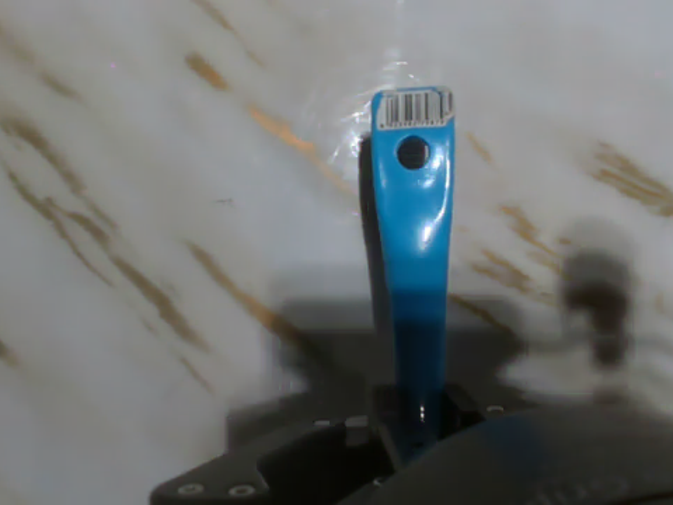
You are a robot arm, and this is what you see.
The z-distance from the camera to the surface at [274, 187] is 9 inches.
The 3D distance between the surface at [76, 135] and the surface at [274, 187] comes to 3 inches.
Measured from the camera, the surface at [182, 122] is 9 inches away.
